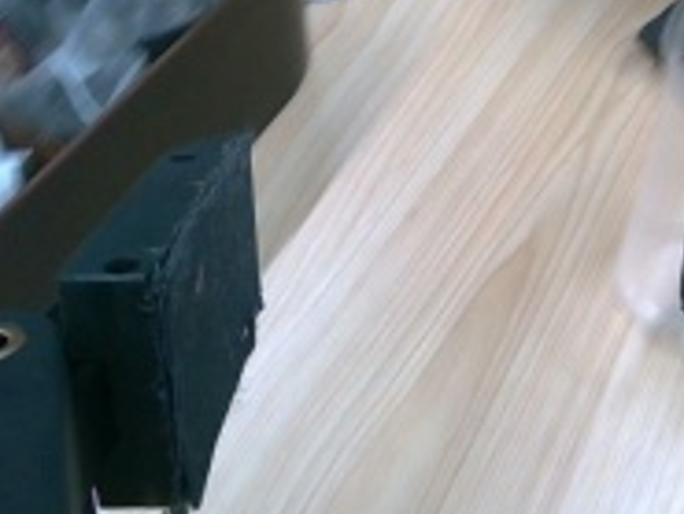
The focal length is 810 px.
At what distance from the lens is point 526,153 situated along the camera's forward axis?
0.274m

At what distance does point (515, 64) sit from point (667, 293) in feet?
0.361

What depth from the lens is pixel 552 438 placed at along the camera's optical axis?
0.717 feet

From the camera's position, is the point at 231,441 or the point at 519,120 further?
the point at 519,120

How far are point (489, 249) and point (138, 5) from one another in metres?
0.127

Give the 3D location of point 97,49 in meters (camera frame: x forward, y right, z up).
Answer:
(0.223, -0.066, 0.057)

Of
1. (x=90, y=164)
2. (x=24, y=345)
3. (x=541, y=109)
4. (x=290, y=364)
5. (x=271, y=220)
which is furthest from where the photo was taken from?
(x=541, y=109)

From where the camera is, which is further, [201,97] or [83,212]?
[201,97]

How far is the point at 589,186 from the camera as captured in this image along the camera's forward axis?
10.45 inches

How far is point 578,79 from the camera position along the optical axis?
0.963 ft

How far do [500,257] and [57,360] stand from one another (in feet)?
0.633

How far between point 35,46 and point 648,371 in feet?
0.646

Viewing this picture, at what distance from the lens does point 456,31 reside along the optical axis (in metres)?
0.310

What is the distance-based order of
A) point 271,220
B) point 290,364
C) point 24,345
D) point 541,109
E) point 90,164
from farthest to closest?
point 541,109 → point 271,220 → point 290,364 → point 90,164 → point 24,345

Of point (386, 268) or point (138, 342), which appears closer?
point (138, 342)

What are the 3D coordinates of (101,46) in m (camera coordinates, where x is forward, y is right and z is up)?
(0.224, -0.065, 0.058)

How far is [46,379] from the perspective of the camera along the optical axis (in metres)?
0.071

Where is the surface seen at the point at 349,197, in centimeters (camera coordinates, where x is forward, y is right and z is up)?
(26.7, 0.3, 2.0)

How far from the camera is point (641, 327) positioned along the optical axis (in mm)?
235

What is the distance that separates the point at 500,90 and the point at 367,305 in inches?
4.05

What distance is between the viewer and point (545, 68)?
0.297 metres

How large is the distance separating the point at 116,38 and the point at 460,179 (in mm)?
116

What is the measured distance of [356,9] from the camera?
1.044ft
